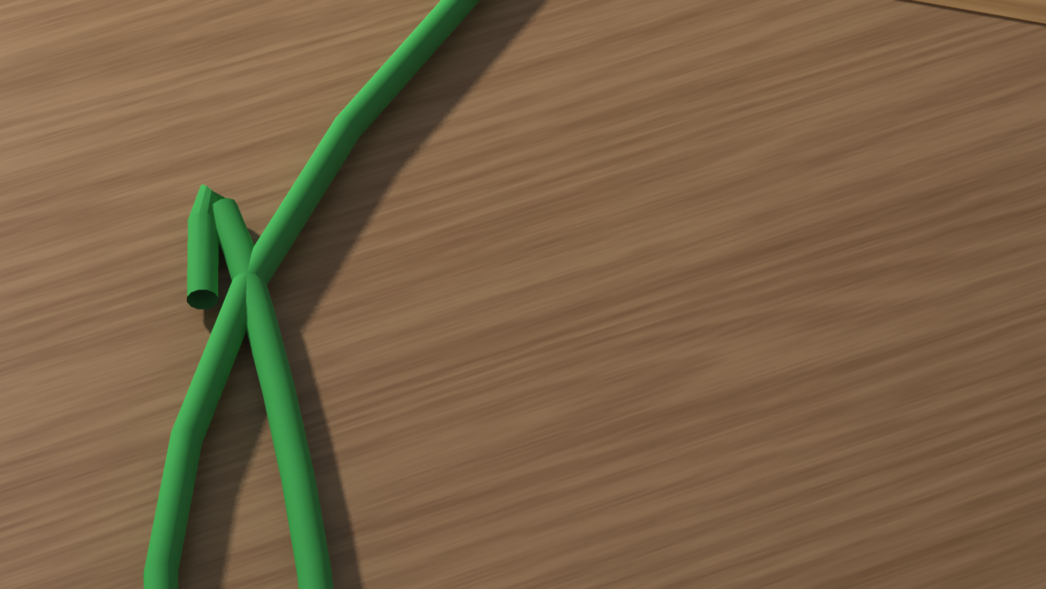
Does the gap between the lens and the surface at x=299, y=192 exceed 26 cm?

yes

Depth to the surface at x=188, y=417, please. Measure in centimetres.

Approximately 47.8 cm.

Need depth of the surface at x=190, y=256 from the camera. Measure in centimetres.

50.2 cm.

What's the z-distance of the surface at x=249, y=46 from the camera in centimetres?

Maybe 54.4 cm.

